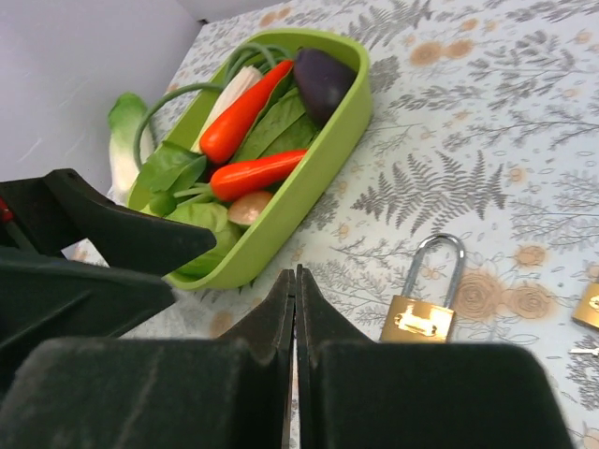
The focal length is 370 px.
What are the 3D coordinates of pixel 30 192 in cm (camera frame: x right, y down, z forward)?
(-16.9, -2.3, 22.8)

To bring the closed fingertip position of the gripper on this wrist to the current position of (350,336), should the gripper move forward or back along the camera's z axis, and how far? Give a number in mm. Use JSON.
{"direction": "back", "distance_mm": 68}

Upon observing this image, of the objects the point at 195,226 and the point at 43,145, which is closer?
the point at 195,226

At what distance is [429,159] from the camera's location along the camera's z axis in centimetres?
39.7

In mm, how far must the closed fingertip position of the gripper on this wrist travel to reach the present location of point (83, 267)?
95

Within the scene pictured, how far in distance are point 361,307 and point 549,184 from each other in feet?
0.67

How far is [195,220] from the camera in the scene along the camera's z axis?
418mm

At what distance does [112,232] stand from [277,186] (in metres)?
0.23

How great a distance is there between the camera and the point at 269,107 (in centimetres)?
47.9

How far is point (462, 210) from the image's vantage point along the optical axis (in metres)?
0.35

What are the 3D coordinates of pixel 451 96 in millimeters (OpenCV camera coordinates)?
(172, -150, 414)

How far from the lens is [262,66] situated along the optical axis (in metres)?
0.52

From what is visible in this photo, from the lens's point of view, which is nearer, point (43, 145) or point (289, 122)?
point (289, 122)

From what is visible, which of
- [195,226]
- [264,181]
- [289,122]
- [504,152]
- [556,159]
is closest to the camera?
[195,226]

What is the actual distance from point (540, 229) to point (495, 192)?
0.172ft

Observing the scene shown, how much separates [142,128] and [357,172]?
1.075 ft

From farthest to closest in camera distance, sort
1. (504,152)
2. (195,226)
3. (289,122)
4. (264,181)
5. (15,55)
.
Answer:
(15,55), (289,122), (264,181), (504,152), (195,226)

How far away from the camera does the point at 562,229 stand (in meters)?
0.30

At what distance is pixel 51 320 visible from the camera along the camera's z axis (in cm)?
15.8

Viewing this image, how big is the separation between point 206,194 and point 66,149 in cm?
47.1

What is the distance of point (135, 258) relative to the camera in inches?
9.94

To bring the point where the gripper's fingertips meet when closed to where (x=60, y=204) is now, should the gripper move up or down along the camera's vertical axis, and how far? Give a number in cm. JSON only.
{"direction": "up", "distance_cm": 3.5}

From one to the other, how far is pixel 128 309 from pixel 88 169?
0.74 meters

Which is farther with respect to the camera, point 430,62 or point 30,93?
point 30,93

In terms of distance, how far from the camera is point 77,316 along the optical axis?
0.16m

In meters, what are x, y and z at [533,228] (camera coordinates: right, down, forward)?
(0.201, 0.000, 0.314)

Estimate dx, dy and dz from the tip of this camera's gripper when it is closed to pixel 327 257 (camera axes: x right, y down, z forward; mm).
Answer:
(32, 13, 264)
